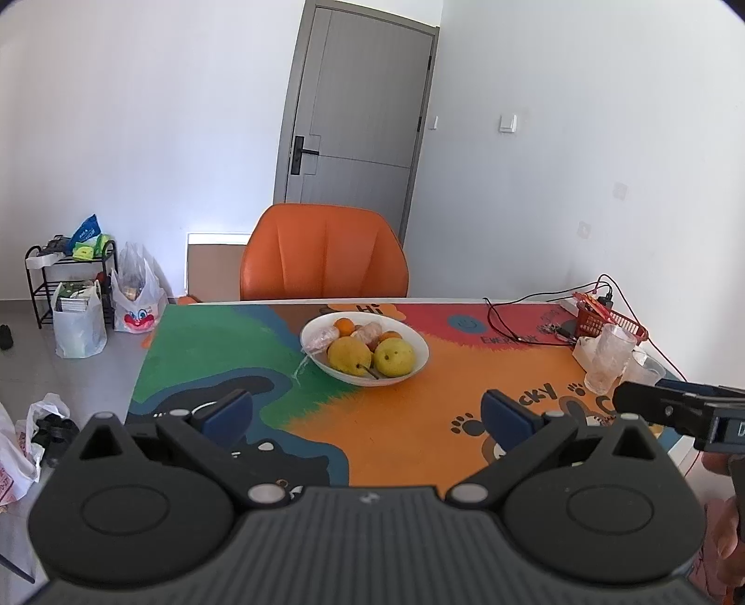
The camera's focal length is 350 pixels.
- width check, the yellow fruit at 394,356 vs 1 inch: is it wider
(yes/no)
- yes
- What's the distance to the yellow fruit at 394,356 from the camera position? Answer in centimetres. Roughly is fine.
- Depth: 48 centimetres.
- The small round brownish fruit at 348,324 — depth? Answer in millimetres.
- Somewhere near 574 millimetres.
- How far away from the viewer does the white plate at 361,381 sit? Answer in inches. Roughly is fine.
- The camera is 18 inches from the white plate at 361,381.
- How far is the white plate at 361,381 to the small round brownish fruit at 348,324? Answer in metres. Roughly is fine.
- Approximately 0.14 metres.
